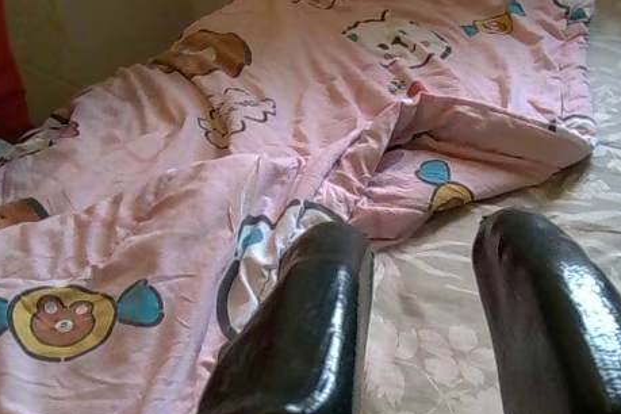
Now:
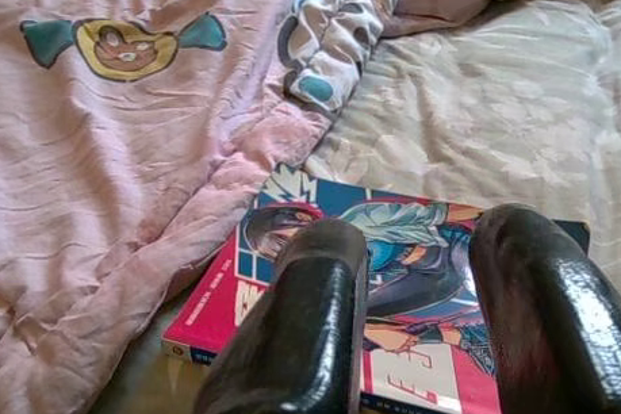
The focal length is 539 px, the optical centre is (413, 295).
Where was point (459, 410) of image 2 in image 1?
out of view
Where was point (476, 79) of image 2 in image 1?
[415, 320]
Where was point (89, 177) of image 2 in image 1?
out of view
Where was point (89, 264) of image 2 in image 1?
out of view
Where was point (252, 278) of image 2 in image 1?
out of view
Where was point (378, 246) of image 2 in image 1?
out of view
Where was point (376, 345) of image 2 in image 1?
out of view
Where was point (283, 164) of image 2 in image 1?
out of view
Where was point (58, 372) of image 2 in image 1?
out of view
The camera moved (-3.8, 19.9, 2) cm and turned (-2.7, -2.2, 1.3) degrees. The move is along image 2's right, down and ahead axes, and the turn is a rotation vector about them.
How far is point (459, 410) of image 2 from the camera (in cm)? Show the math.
In image 1: out of view, so can't triangulate
Depth by eye ≈ 25.2 cm
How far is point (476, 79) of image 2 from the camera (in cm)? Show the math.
In image 1: (415, 320)
Lens distortion: small
Corrected for the turn = (415, 320) rotated by (2.7, 2.2, -1.3) degrees = (436, 294)
Shift in y = 294 - 79 = 215 px
Pixels from centre = 294 - 295 = -1 px
Depth = (focal length * move down - pixels from centre * move ahead) / shift = (539 * 19.9 - (-1) * 2) / 215 = (10726.1 - (-2)) / 215 = 10728.1 / 215 = 49.9 cm
